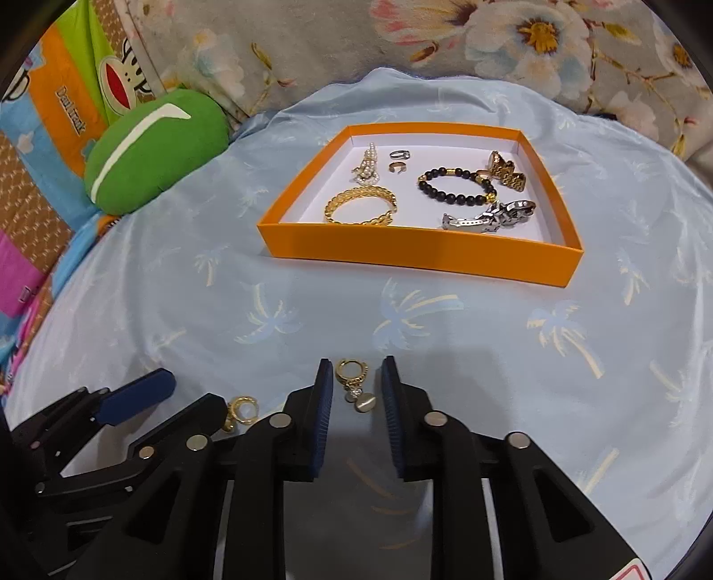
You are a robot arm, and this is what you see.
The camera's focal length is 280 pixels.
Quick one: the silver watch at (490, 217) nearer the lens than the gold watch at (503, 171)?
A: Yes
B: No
A

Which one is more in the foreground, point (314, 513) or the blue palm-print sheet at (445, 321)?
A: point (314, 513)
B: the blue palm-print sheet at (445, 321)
A

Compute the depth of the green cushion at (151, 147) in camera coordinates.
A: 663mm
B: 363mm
B

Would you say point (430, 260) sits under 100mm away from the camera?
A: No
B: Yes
A

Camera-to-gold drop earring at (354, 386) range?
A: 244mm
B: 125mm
B

